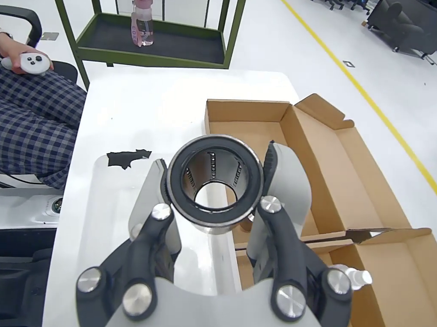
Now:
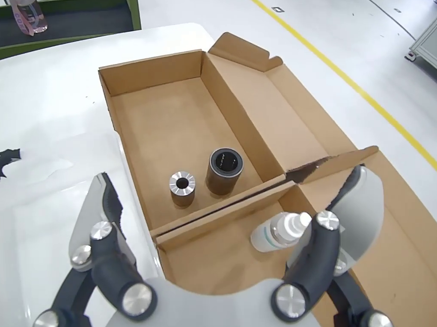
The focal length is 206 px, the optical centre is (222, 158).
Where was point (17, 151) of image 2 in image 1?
[149, 152]
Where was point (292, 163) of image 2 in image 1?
[352, 223]
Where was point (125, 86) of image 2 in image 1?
[220, 116]
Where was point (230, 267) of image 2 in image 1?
hidden
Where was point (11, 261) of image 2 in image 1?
[106, 232]
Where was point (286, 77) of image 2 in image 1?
[354, 140]
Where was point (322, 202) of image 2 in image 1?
[372, 267]
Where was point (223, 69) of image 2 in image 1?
[304, 122]
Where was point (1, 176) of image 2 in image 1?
[128, 166]
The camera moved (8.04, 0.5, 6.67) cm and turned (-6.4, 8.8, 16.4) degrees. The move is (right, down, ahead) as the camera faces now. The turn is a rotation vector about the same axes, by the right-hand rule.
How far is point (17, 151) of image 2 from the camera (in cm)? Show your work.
In image 1: (149, 152)
Lens distortion: too large to triangulate
Estimated depth ≈ 23.6 cm
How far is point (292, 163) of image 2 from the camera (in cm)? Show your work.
In image 1: (352, 223)
Lens distortion: too large to triangulate
Estimated depth ≈ 32.9 cm
